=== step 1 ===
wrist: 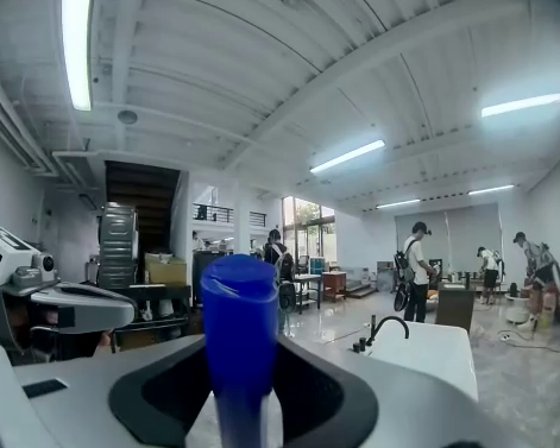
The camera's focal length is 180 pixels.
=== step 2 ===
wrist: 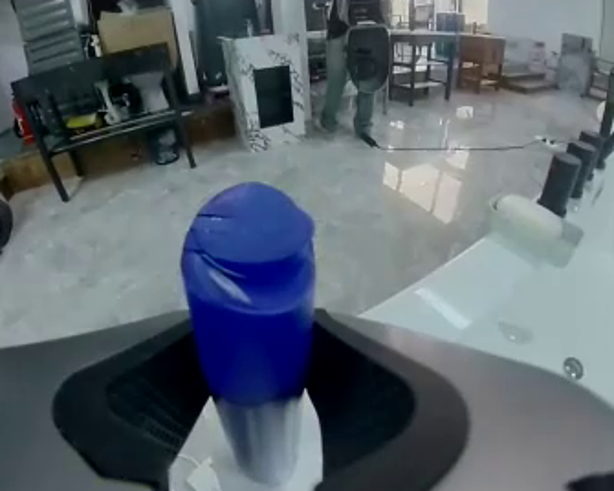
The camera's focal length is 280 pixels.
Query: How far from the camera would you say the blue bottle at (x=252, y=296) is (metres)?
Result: The blue bottle at (x=252, y=296) lies at roughly 0.07 meters from the camera.
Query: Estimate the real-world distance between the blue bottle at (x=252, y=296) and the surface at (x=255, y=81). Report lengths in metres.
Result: The vector from the blue bottle at (x=252, y=296) to the surface at (x=255, y=81) has a length of 1.94 meters.
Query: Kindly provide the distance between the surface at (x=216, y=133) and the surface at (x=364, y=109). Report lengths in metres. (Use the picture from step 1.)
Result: The segment joining the surface at (x=216, y=133) and the surface at (x=364, y=109) has a length of 1.96 meters.
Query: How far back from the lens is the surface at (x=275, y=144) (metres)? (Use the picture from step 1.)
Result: The depth of the surface at (x=275, y=144) is 2.77 meters.
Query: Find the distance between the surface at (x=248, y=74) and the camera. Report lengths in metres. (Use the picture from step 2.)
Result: The camera sees the surface at (x=248, y=74) at a depth of 1.57 meters.
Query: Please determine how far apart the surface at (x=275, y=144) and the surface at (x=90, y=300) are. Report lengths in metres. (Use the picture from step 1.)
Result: In the real scene, the surface at (x=275, y=144) and the surface at (x=90, y=300) are separated by 2.98 meters, point to point.
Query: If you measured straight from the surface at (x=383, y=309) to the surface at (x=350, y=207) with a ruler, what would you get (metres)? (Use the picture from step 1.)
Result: The distance from the surface at (x=383, y=309) to the surface at (x=350, y=207) is 3.12 meters.
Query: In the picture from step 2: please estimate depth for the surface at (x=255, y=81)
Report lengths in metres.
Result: In camera coordinates, the surface at (x=255, y=81) has a depth of 1.62 meters.
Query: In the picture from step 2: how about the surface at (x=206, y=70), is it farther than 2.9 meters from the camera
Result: no
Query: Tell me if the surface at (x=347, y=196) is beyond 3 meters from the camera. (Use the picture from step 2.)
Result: no
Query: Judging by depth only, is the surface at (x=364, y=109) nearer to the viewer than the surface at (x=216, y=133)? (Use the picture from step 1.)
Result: yes
